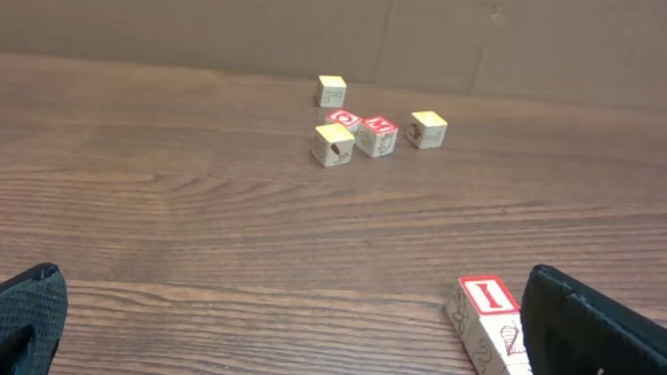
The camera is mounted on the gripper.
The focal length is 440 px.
Measured from the fingertips, the pale block at (377, 129) is 14.4 in away.
